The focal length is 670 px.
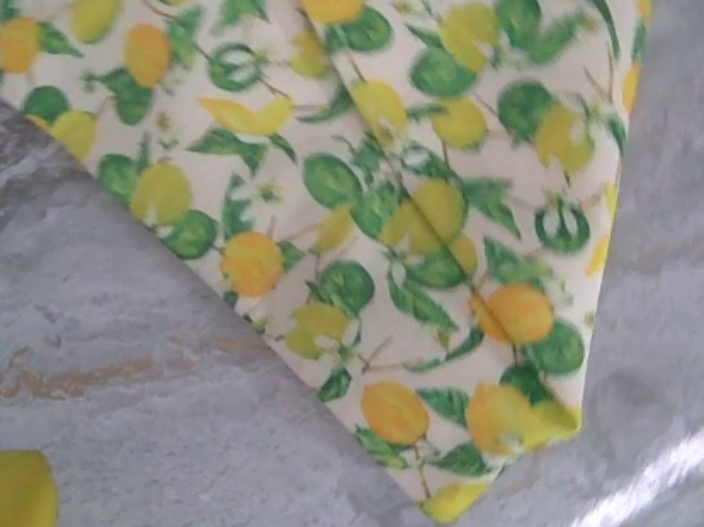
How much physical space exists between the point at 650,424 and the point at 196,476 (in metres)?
0.167

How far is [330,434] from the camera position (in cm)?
24.8

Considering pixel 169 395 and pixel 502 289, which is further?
pixel 169 395

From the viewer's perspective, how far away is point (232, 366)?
253 millimetres

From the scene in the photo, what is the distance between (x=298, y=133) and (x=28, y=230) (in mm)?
114

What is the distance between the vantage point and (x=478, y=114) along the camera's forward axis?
237 mm

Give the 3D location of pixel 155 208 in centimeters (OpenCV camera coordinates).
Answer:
(-7.0, -2.0, 24.2)

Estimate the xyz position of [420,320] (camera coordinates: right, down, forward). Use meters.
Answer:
(0.023, 0.019, 0.225)

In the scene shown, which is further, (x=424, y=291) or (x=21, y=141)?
(x=21, y=141)

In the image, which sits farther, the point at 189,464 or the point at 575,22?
the point at 189,464

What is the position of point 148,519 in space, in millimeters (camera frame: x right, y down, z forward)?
(-75, 95, 253)

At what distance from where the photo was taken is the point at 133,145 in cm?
24.4

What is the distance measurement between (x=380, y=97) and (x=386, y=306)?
75 millimetres

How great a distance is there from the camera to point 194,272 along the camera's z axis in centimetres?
24.4

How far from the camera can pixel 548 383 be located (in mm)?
213

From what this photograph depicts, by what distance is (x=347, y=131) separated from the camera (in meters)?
0.243

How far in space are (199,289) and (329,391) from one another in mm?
65

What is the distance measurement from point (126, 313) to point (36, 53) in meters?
0.105

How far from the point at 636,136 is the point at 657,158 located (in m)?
0.011

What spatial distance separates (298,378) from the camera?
0.250 metres

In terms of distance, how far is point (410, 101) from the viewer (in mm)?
238

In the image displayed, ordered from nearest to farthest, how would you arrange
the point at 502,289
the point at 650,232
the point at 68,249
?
the point at 502,289 < the point at 650,232 < the point at 68,249

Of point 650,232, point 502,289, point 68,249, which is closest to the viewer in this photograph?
point 502,289
